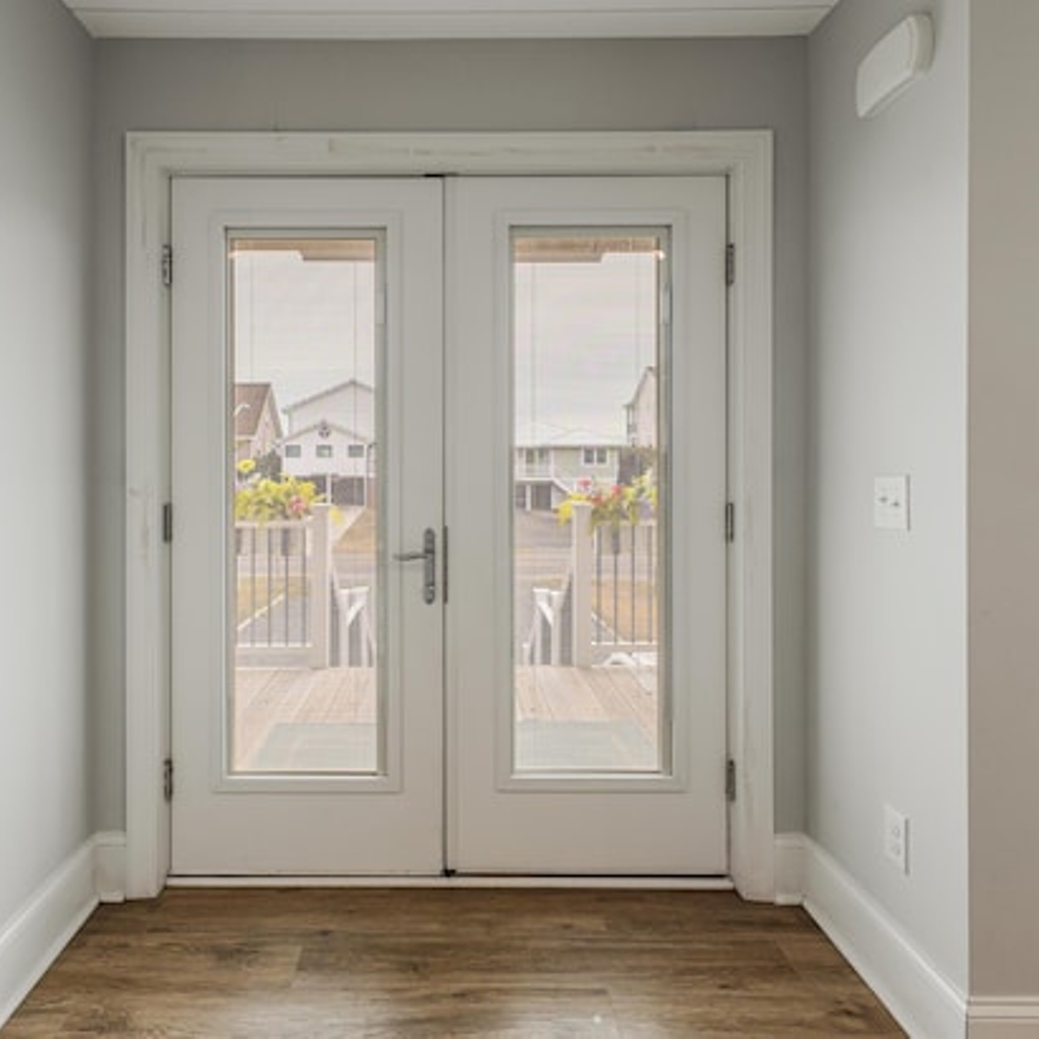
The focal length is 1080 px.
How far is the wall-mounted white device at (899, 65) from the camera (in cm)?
239.1
